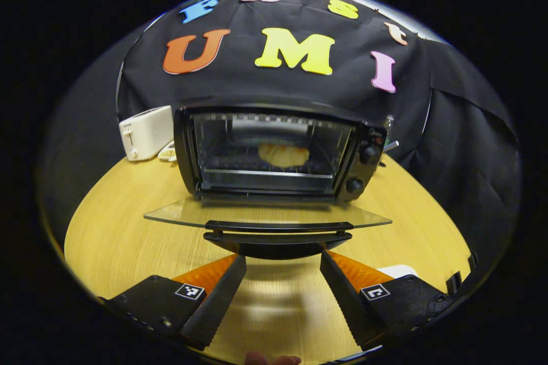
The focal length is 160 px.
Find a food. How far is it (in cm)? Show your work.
Pixel: (285, 156)
Edge pixels: (258, 153), (308, 159)
Apparent size = sqrt((308 - 258)**2 + (159 - 153)**2) = 50 px
Physical size ~ 8.7 cm
Depth = focal length * physical size / apparent size = 160 * 8.7 / 50 = 27.8 cm
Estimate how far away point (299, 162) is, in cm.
27.8
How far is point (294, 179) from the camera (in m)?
0.28
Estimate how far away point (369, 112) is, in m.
0.62
